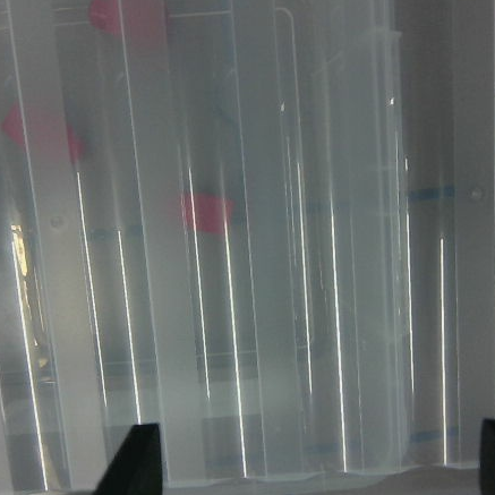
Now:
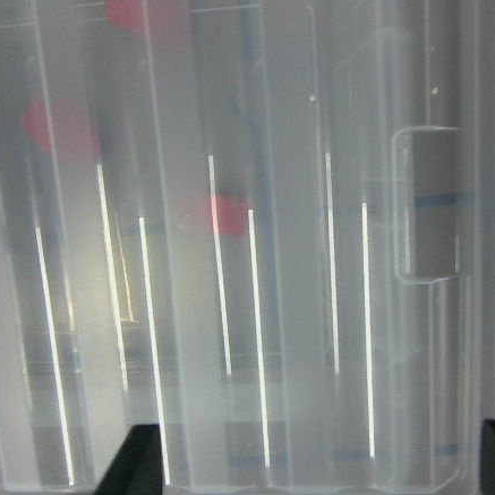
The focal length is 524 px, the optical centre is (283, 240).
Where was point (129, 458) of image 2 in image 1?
on the gripper
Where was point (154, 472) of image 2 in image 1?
on the gripper
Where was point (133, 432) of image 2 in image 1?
on the gripper
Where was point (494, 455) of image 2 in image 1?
on the gripper
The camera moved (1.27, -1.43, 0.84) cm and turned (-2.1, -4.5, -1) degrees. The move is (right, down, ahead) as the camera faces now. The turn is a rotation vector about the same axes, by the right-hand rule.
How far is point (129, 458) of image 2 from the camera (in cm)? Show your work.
Same point in image 1: it moves with the camera, so can't triangulate
Estimated depth ≈ 12.4 cm
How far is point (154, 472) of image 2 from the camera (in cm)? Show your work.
Same point in image 1: it moves with the camera, so can't triangulate
Estimated depth ≈ 13.8 cm
